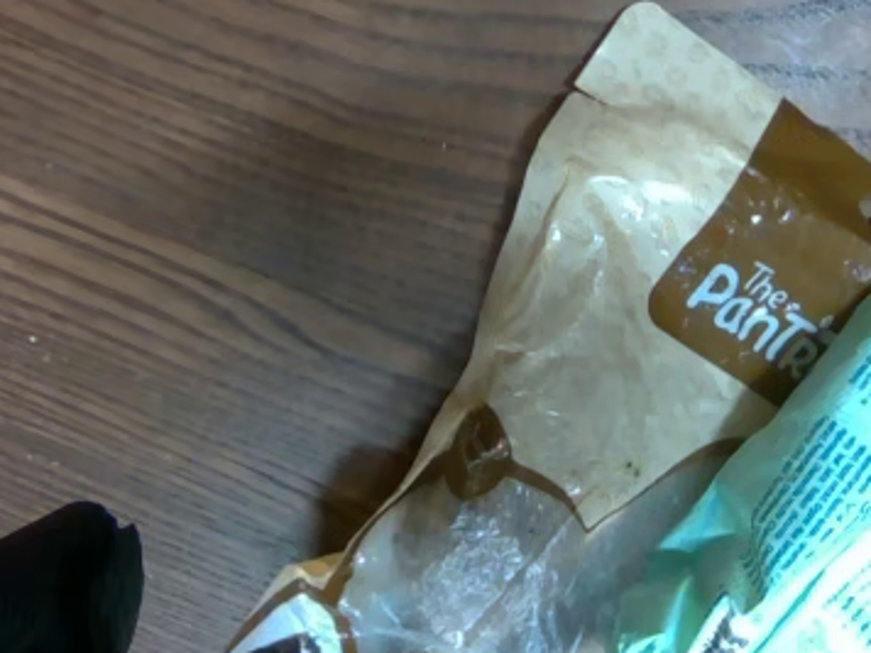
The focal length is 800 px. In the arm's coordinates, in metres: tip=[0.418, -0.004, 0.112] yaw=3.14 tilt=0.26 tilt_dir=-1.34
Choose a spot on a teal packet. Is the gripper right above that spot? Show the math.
Teal packet: at (774, 612)
Where the gripper would land: (525, 338)
Error right in the image ~ 0.055 m
Error up in the image ~ -0.055 m
Image right, in the arm's axes = (cos(yaw), sin(yaw)) = (cos(3.14), sin(3.14)) = (-1.000, 0.002)
Image up, in the arm's axes = (-sin(yaw), cos(yaw)) = (-0.002, -1.000)
Move = error right * image right + error up * image up = 0.055 * (-1.000, 0.002) + (-0.055) * (-0.002, -1.000) = (-0.055, 0.055) m
New position = tip + move = (0.418, -0.004) + (-0.055, 0.055) = (0.363, 0.051) m
Distance to move = sqrt((-0.055)**2 + 0.055**2) = 0.078 m
Lined up (within 0.02 m)? 0.078 >= 0.02, so no
